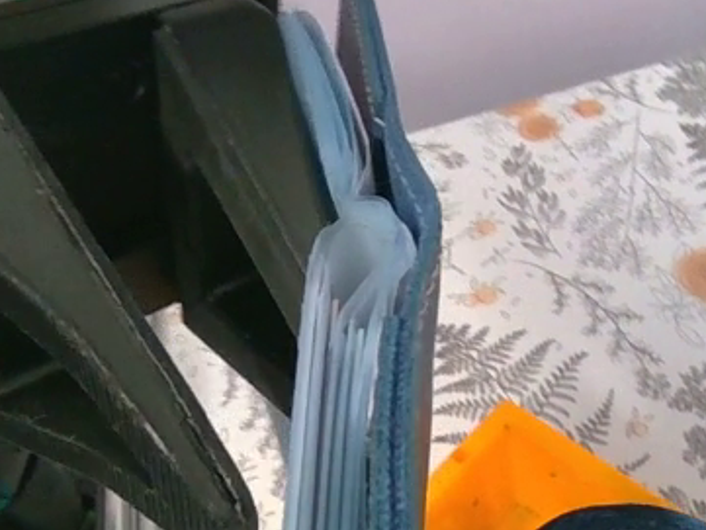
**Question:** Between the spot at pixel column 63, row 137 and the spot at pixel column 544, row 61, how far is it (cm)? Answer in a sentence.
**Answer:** The spot at pixel column 63, row 137 lies at a distance from the spot at pixel column 544, row 61 of about 57.7cm.

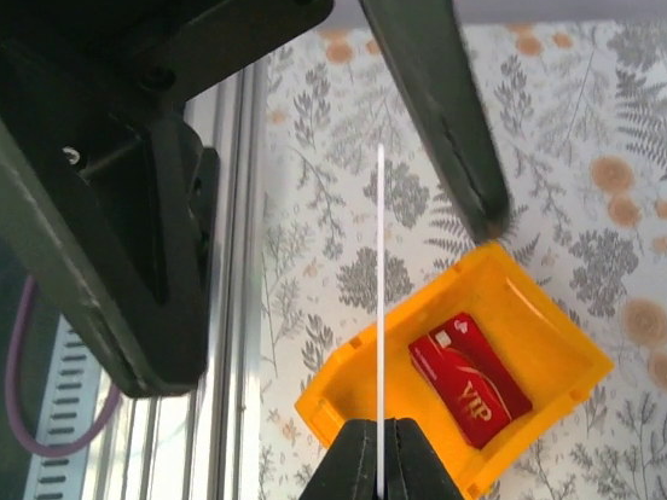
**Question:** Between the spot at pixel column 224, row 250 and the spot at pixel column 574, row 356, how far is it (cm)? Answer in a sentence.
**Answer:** The spot at pixel column 224, row 250 lies at a distance from the spot at pixel column 574, row 356 of about 29.5cm.

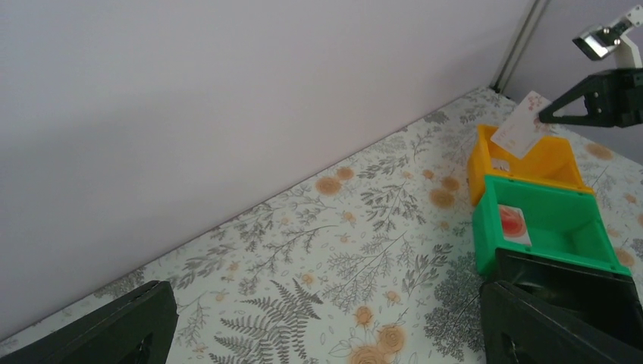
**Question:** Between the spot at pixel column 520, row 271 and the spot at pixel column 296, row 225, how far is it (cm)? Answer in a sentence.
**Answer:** The spot at pixel column 520, row 271 lies at a distance from the spot at pixel column 296, row 225 of about 28.4cm.

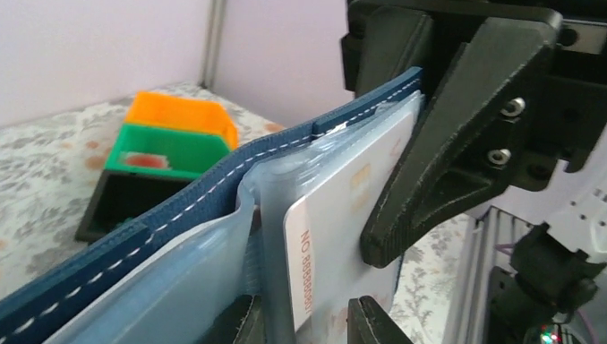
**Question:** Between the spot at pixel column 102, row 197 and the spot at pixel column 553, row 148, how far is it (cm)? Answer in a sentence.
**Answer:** The spot at pixel column 102, row 197 lies at a distance from the spot at pixel column 553, row 148 of about 41.9cm.

